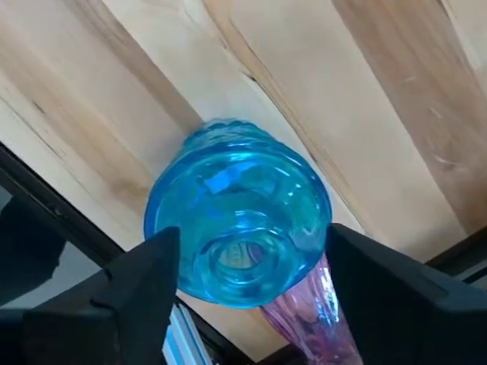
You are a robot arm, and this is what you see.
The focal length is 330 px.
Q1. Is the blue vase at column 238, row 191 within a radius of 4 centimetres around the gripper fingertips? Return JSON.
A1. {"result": true}

